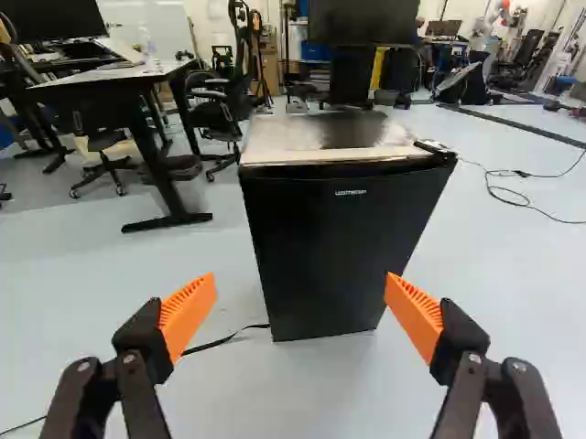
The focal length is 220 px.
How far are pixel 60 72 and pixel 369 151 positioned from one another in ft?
7.648

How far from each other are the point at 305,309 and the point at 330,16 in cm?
376.2

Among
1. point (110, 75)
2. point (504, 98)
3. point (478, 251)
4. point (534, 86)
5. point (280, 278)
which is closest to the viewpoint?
point (280, 278)

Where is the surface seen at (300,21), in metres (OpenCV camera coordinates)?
(-0.017, -3.213, 3.339)

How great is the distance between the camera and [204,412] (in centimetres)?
75.4

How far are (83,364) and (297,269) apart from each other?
53.5 cm

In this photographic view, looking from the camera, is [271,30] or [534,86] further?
[534,86]

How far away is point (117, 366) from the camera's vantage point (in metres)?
0.098

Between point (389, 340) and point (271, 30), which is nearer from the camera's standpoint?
point (389, 340)

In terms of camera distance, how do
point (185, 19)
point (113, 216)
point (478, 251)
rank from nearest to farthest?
1. point (478, 251)
2. point (113, 216)
3. point (185, 19)

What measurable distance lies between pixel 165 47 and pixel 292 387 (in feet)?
15.756

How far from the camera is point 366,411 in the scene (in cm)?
75.9

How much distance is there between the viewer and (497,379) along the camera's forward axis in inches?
3.87

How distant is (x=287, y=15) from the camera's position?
3260 mm

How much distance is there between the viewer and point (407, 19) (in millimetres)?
2631

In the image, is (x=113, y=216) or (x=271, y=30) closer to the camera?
(x=113, y=216)

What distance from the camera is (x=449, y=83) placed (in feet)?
13.802

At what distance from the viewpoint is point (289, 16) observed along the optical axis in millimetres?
3399

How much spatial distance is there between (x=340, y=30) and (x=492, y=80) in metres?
5.559

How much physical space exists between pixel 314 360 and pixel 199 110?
5.963 ft

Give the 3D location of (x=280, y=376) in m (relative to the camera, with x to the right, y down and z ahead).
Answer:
(-0.082, 0.573, 0.841)

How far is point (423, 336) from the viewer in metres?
0.128

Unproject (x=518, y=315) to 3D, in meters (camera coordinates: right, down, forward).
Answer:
(1.066, 0.427, 1.047)
